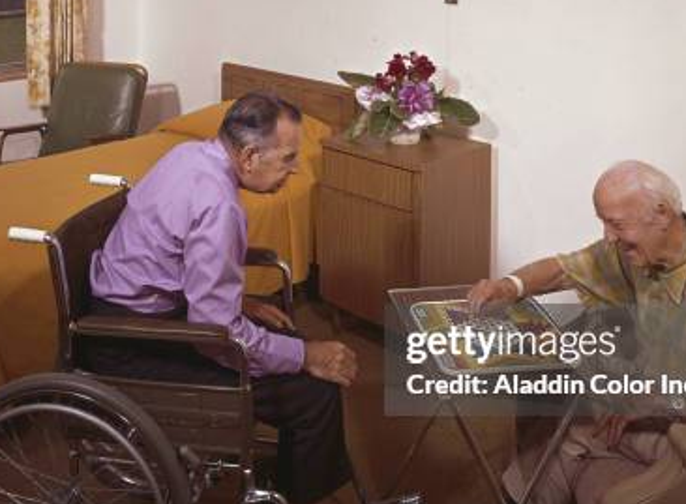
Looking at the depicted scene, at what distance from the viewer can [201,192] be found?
2.30m

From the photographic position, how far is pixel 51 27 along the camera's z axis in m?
5.35

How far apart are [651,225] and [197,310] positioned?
99cm

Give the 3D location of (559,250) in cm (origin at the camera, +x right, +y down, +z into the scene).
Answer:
(81, -1, 404)

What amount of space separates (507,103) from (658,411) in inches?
75.2

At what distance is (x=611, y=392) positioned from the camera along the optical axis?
247 cm

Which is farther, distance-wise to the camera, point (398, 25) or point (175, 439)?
point (398, 25)

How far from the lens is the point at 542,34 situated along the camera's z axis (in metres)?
3.86

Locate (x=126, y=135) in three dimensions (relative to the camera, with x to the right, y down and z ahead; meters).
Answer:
(-1.02, -0.55, 4.94)

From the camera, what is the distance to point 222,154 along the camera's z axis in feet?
7.80

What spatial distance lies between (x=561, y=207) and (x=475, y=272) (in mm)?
442

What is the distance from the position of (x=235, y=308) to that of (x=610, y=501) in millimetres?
873

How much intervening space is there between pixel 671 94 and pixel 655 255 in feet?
4.49

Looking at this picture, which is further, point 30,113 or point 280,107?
point 30,113

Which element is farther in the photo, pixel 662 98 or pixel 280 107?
pixel 662 98

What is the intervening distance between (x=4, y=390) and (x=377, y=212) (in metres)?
2.01

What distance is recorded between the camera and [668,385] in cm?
235

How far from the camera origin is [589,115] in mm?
3783

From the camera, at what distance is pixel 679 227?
7.66 ft

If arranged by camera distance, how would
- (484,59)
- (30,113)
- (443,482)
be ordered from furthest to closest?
1. (30,113)
2. (484,59)
3. (443,482)

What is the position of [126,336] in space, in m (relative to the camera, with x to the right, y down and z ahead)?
(-0.46, 0.18, 2.24)

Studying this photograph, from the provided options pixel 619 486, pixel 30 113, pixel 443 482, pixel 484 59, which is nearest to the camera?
pixel 619 486

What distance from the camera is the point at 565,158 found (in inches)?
153
